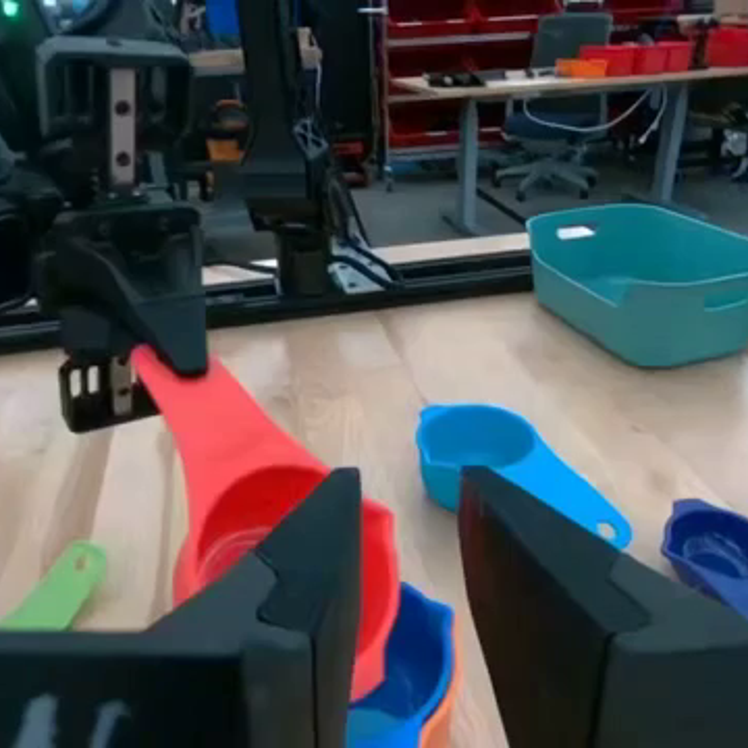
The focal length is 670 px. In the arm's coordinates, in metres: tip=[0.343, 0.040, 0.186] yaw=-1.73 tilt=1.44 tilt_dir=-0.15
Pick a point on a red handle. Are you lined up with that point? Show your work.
Red handle: pixel (229, 437)
Spot straight below the gripper: below the picture
Offset right in the picture ≈ -0.054 m
Offset up in the picture ≈ 0.104 m
Picture right, in the arm's axes = (cos(yaw), sin(yaw)) = (cos(-1.73), sin(-1.73)) = (-0.159, -0.987)
Picture up, in the arm's axes = (-sin(yaw), cos(yaw)) = (0.987, -0.159)
Move = offset right × picture right + offset up × picture up = -0.054 × (-0.159, -0.987) + 0.104 × (0.987, -0.159) = (0.111, 0.037) m
New position = tip + move = (0.343, 0.040) + (0.111, 0.037) = (0.454, 0.077) m
Distance to move = √(0.111² + 0.037²) = 0.117 m
Lined up (within 0.02 m)? 0.117 ≥ 0.02, so no
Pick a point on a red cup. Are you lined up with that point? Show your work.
Red cup: pixel (252, 474)
Spot straight below the gripper: below the picture
Offset right in the picture ≈ -0.046 m
Offset up in the picture ≈ 0.093 m
Picture right, in the arm's axes = (cos(yaw), sin(yaw)) = (cos(-1.73), sin(-1.73)) = (-0.159, -0.987)
Picture up, in the arm's axes = (-sin(yaw), cos(yaw)) = (0.987, -0.159)
Move = offset right × picture right + offset up × picture up = -0.046 × (-0.159, -0.987) + 0.093 × (0.987, -0.159) = (0.099, 0.031) m
New position = tip + move = (0.343, 0.040) + (0.099, 0.031) = (0.442, 0.071) m
Distance to move = √(0.099² + 0.031²) = 0.104 m
Lined up (within 0.02 m)? 0.104 ≥ 0.02, so no
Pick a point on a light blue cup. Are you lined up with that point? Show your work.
Light blue cup: pixel (470, 435)
Spot straight below the gripper: below the picture
Offset right in the picture ≈ 0.051 m
Offset up in the picture ≈ 0.260 m
Picture right, in the arm's axes = (cos(yaw), sin(yaw)) = (cos(-1.73), sin(-1.73)) = (-0.159, -0.987)
Picture up, in the arm's axes = (-sin(yaw), cos(yaw)) = (0.987, -0.159)
Move = offset right × picture right + offset up × picture up = 0.051 × (-0.159, -0.987) + 0.260 × (0.987, -0.159) = (0.249, -0.092) m
New position = tip + move = (0.343, 0.040) + (0.249, -0.092) = (0.592, -0.052) m
Distance to move = √(0.249² + (-0.092)²) = 0.265 m
Lined up (within 0.02 m)? 0.265 ≥ 0.02, so no
